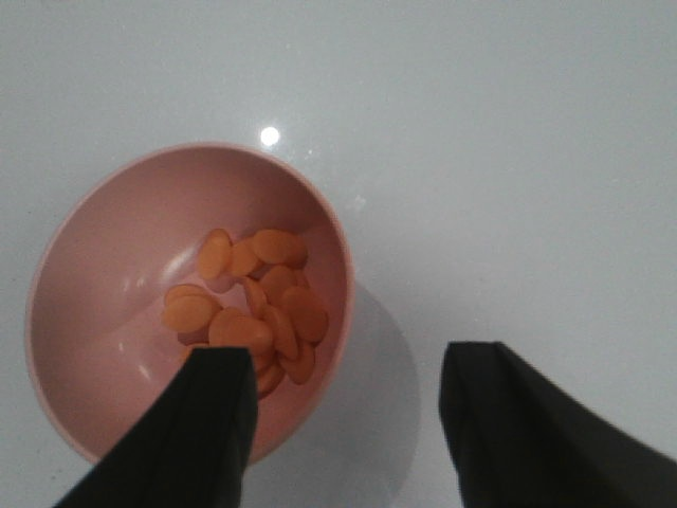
the surface at column 329, row 222 depth estimate - 8 inches
depth reading for the surface at column 468, row 167 - 11 inches
the surface at column 493, row 395 camera distance - 4 inches
depth to the surface at column 401, row 108 - 11 inches
the surface at column 294, row 120 rearward offset from the surface at column 287, row 463 - 2 inches
the surface at column 73, row 251 camera range - 9 inches
real distance the surface at column 329, row 222 to the surface at column 287, row 463 - 4 inches
